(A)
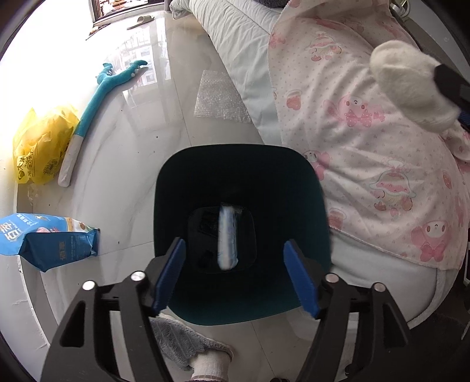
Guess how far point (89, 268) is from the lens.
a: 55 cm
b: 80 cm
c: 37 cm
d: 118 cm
c
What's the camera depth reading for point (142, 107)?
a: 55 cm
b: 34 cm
a
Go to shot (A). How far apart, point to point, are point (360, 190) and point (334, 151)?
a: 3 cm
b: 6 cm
b
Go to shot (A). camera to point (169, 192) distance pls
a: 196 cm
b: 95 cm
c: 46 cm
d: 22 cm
d
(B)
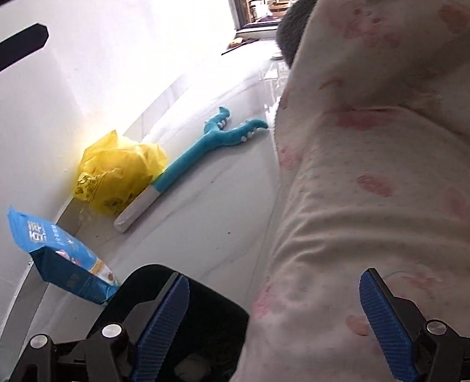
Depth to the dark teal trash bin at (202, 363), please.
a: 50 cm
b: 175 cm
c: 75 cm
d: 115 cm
a
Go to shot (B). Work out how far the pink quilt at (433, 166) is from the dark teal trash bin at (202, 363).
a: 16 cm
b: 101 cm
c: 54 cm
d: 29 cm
c
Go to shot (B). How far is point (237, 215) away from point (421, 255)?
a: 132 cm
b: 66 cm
b
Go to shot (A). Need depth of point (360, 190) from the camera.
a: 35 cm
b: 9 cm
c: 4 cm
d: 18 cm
d
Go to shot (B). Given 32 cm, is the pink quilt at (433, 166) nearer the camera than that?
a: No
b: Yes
b
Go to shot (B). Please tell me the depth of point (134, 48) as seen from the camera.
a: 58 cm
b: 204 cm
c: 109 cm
c
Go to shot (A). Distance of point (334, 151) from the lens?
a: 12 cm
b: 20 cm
b
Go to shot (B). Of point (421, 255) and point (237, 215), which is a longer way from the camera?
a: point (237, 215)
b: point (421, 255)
a
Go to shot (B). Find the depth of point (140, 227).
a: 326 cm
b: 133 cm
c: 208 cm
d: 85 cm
d
